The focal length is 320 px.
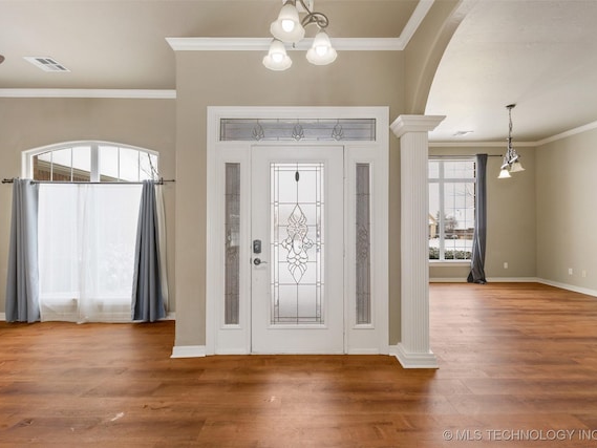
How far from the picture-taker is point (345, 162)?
3.36 meters

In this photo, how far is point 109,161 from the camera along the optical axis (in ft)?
15.5

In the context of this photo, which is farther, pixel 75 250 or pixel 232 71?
pixel 75 250

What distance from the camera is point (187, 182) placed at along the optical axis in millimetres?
3347

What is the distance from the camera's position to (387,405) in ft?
7.88

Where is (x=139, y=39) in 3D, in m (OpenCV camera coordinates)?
(-1.66, -1.92, 3.33)

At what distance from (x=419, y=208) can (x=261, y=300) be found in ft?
6.09

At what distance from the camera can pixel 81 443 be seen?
201 centimetres

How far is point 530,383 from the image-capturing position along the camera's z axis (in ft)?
8.99

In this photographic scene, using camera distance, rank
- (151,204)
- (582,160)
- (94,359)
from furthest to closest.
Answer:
(582,160) → (151,204) → (94,359)

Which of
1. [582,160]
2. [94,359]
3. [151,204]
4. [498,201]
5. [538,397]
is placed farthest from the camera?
[498,201]

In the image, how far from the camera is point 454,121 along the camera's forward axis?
19.9 ft

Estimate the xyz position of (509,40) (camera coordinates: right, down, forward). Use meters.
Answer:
(2.26, -1.97, 3.42)

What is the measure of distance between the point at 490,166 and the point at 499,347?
17.5ft

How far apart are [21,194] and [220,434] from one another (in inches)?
175

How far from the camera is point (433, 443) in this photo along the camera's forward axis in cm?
200

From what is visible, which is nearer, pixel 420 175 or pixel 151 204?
pixel 420 175

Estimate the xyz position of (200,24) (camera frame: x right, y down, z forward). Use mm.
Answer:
(-941, -1920, 3084)

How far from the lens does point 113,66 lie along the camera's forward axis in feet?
12.7

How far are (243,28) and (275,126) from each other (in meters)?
0.96

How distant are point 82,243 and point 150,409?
308cm

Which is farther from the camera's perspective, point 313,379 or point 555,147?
point 555,147

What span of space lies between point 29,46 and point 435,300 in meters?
6.75
